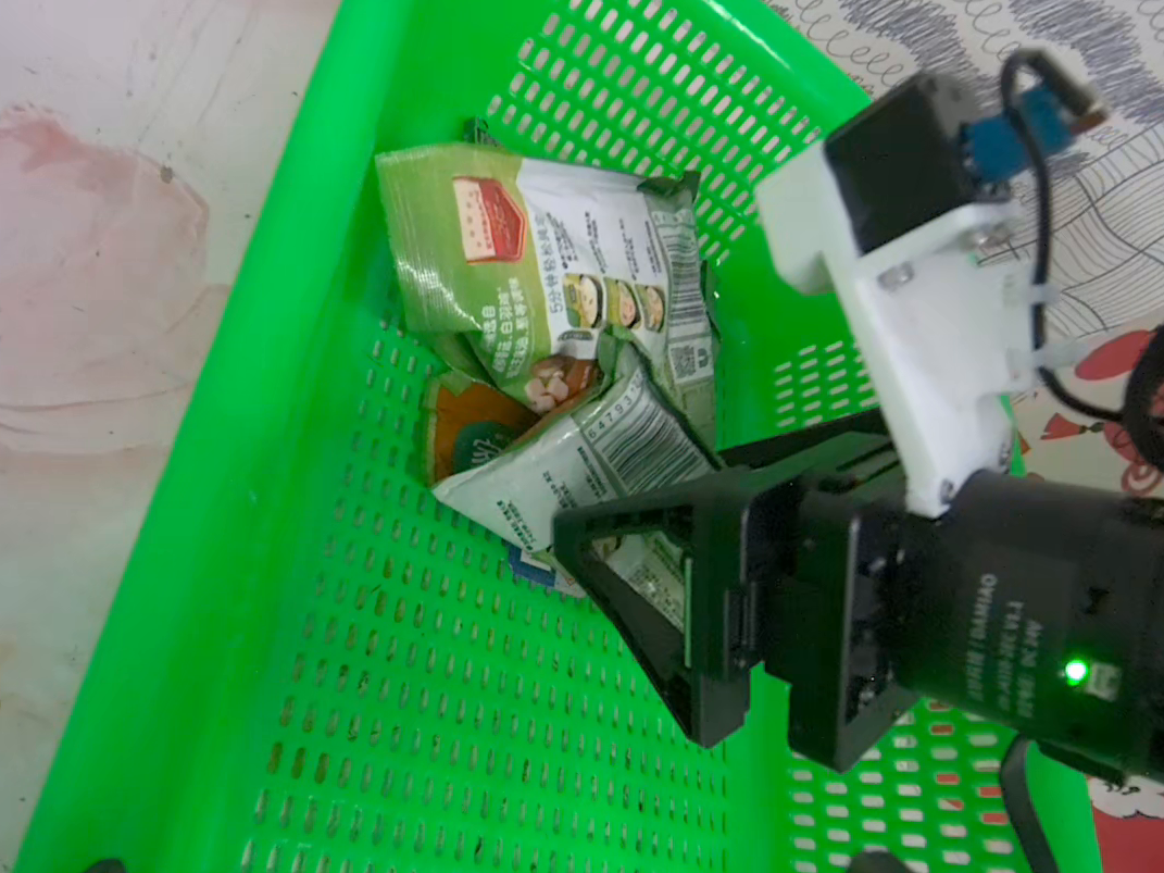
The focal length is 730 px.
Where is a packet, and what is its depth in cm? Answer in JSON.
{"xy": [545, 258], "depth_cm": 22.8}
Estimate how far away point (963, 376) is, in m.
0.180
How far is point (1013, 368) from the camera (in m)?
0.187
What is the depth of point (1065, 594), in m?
0.154
